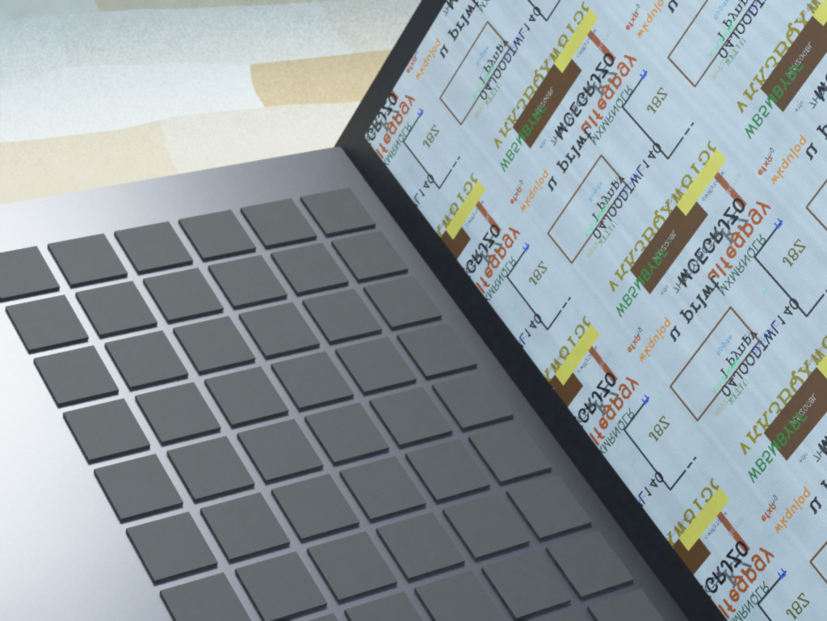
[request] Need to know if point x=377, y=64 is further from the camera than point x=40, y=268. Reply YES or NO.
[reply] YES
[request] dist point x=40, y=268 to point x=547, y=439, in inches? No need to be exact.
[reply] 5 inches
[request] Camera-to-point x=558, y=463 range, in inches? No need to be exact.
[reply] 20 inches
[request] Measure the straight-line distance from point x=354, y=183 to point x=405, y=549. [inches] No need to be exact.
[reply] 5 inches
[request] Depth estimate for point x=547, y=439, please. [inches] No need to be exact.
[reply] 20 inches
